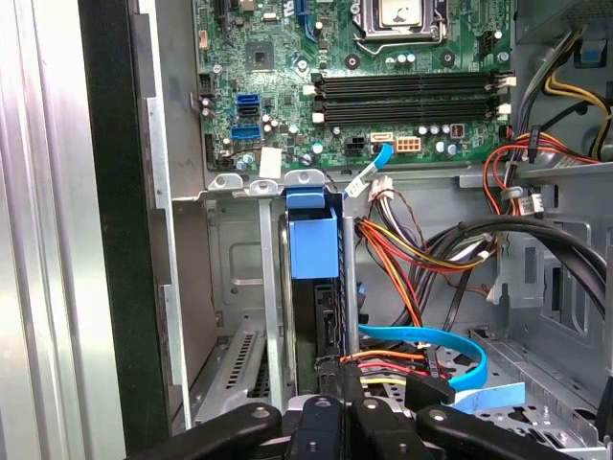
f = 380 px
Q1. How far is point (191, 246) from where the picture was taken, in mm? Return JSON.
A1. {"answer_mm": 271}

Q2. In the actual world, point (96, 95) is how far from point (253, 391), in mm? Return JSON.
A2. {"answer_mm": 175}

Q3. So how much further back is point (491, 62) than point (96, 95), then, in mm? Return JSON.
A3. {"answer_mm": 154}

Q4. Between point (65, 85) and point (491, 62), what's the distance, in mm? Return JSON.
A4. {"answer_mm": 355}

